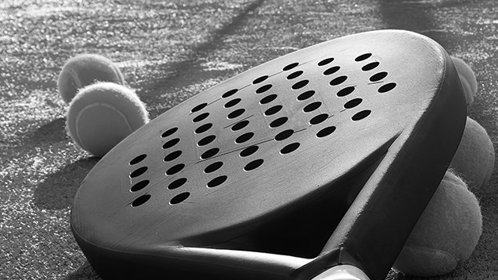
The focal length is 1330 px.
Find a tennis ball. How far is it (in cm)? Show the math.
Position in the image: (442, 231)
Endpoints: (417, 277), (469, 188)
Size in the image = √((469 - 417)² + (277 - 188)²) = 103 px
Actual size ≈ 6.7 cm
Depth = focal length × actual size / size in the image = 1330 × 6.7 / 103 = 86.5 cm
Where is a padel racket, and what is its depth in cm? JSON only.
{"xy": [315, 245], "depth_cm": 82.2}
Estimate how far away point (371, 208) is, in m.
0.764
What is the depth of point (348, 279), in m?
0.709
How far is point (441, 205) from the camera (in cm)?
87.4
